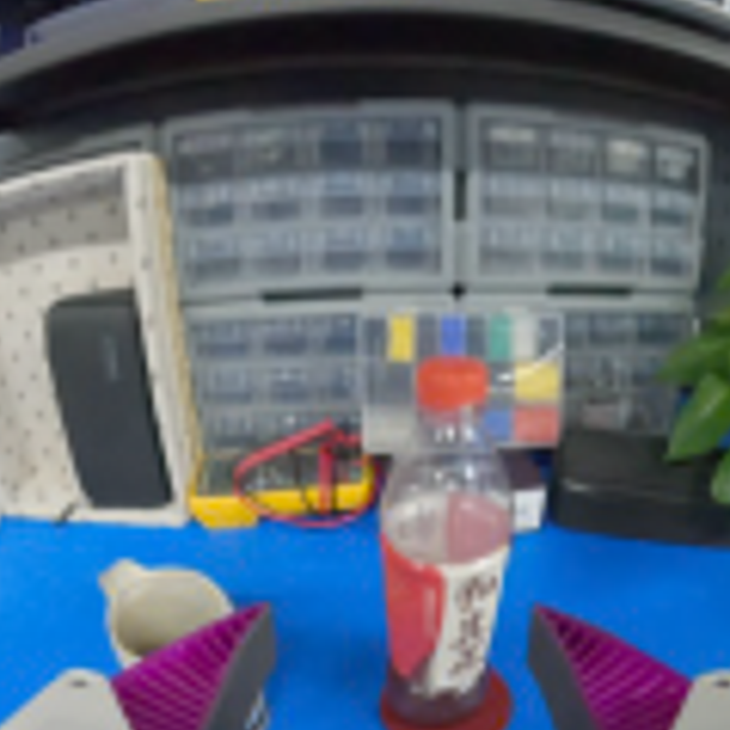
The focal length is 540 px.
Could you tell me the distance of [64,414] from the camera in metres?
0.454

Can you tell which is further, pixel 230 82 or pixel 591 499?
pixel 230 82

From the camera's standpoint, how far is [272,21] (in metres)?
0.335

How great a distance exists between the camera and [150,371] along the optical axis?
447 millimetres

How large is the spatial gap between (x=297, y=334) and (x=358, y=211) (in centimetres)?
13.5

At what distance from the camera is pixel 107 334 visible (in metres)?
0.426

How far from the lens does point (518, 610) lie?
1.232 feet

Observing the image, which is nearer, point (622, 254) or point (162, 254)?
point (162, 254)

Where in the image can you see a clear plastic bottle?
(444, 573)

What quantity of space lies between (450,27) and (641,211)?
270 millimetres

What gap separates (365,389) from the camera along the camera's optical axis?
49.9 centimetres

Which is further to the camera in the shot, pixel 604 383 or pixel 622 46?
pixel 604 383

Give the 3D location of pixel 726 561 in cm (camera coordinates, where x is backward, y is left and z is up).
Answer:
(-39.1, -33.6, -17.9)

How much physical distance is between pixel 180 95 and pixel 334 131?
0.259 m

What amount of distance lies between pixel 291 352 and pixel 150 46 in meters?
0.327

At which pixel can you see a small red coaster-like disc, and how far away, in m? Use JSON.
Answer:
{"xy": [444, 726], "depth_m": 0.277}

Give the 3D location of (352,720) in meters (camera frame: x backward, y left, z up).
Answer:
(-0.289, 0.011, -0.227)

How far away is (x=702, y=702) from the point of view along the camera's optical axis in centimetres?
7.1

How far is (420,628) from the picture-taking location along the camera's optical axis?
0.762 ft
